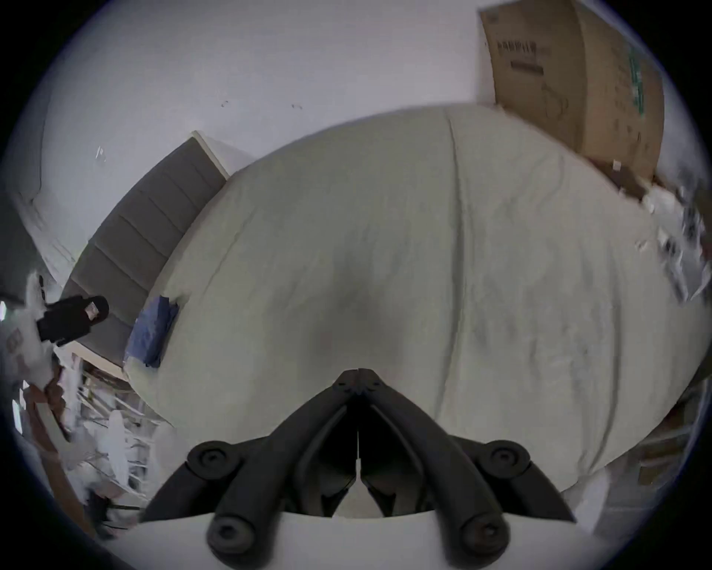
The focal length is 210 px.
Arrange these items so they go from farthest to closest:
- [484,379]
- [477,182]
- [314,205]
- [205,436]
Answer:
[314,205] → [477,182] → [205,436] → [484,379]

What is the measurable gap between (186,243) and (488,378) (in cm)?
94.7

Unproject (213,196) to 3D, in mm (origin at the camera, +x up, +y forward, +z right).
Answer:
(483, 907, -770)

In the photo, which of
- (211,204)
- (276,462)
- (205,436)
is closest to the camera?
(276,462)

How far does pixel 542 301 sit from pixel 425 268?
147 mm

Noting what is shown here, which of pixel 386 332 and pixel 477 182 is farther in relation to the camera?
pixel 477 182

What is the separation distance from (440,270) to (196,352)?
409 mm

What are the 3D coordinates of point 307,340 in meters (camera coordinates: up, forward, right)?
(-0.066, 0.243, -0.058)

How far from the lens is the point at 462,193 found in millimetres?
294

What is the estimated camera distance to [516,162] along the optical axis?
301 mm

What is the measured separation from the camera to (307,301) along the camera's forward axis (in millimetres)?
274

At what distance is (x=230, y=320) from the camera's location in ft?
1.00

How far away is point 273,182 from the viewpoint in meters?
0.58

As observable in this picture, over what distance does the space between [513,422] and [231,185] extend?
1.18 metres

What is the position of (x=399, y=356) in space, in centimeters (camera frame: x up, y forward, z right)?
(-7.1, 20.0, 4.4)

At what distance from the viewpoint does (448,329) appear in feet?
0.65

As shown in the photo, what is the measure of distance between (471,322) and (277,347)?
0.754 ft

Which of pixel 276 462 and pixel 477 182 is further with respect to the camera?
pixel 477 182

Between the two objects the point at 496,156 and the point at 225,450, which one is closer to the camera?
the point at 225,450

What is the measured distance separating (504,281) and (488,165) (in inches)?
10.67

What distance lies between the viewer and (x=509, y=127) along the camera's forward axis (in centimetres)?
39.6

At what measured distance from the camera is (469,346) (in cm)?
18.2

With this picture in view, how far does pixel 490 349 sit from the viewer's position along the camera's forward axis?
172mm
